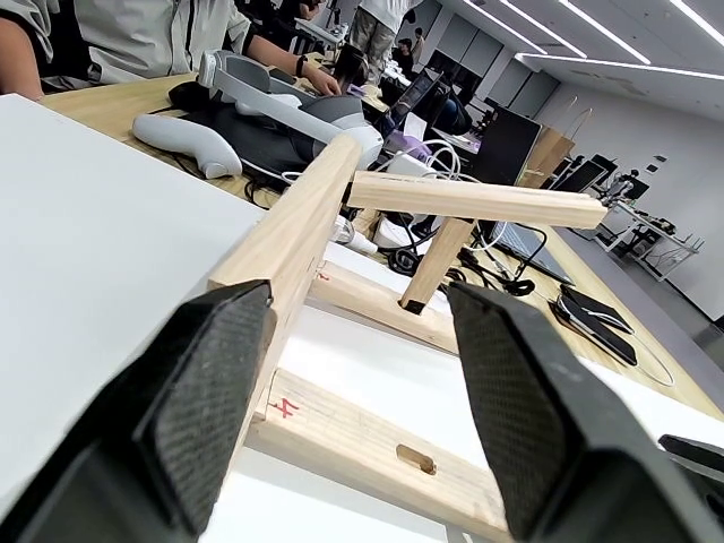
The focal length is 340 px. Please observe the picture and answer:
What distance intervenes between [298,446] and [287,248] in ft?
0.456

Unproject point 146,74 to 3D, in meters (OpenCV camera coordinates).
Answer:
(-0.498, -0.481, 0.793)

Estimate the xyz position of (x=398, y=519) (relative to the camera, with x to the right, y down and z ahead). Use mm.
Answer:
(24, 154, 222)

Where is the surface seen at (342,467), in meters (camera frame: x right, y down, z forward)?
(-0.012, 0.117, 0.215)

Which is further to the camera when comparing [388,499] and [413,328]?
[413,328]

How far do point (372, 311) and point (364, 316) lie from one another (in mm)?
11

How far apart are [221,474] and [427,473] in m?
0.200

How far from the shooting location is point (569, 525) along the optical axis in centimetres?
5.3

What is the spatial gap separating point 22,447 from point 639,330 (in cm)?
103.5

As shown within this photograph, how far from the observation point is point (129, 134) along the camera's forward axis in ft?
1.475

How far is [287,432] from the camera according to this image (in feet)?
0.675

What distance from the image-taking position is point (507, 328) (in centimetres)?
6.7

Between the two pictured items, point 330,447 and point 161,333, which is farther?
point 330,447

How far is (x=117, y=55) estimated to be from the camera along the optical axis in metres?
0.742

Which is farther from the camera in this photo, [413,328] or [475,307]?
[413,328]

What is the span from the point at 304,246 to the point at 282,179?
372 millimetres

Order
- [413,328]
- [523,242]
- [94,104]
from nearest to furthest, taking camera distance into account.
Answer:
[413,328], [94,104], [523,242]

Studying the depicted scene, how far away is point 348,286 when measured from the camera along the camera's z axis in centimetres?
34.9

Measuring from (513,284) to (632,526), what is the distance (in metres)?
0.632

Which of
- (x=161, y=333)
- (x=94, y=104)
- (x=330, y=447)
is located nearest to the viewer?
(x=161, y=333)

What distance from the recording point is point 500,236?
2.686ft

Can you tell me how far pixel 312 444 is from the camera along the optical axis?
0.208m

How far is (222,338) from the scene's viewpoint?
0.068 metres
